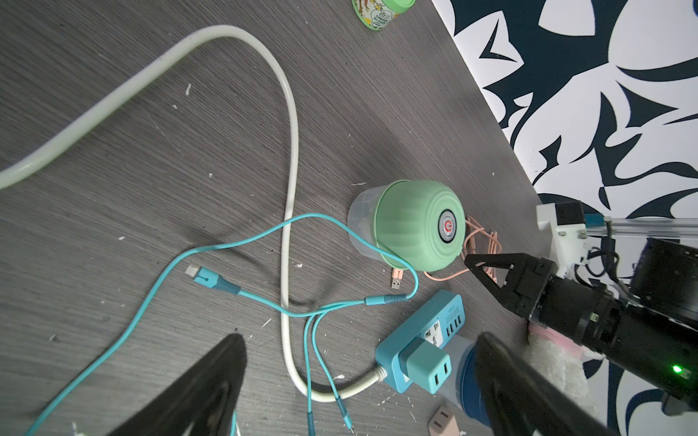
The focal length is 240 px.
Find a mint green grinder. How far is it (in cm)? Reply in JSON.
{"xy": [408, 215], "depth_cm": 21.0}
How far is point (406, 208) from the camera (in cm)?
21.3
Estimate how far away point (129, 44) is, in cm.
17.6
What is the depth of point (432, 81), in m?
0.396
